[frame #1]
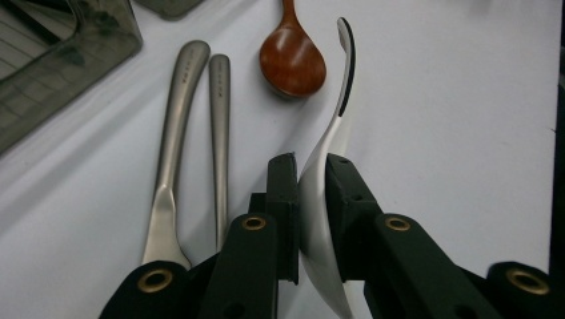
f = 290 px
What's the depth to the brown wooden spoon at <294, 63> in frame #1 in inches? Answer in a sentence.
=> Along the camera's viewing axis, the brown wooden spoon at <294, 63> in frame #1 is 6.9 inches out.
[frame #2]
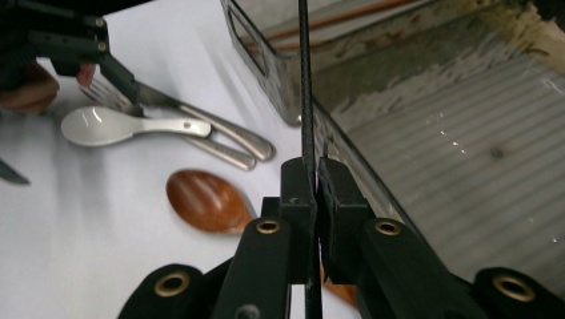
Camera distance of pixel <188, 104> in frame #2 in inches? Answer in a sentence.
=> Relative to the camera, pixel <188, 104> in frame #2 sits at a depth of 11.0 inches.
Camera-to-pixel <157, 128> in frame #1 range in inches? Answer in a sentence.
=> Seen from the camera, pixel <157, 128> in frame #1 lies at a depth of 6.3 inches.
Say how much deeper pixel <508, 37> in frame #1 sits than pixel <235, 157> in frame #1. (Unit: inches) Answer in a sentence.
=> Compared with pixel <235, 157> in frame #1, pixel <508, 37> in frame #1 is farther from the lens by 3.5 inches.
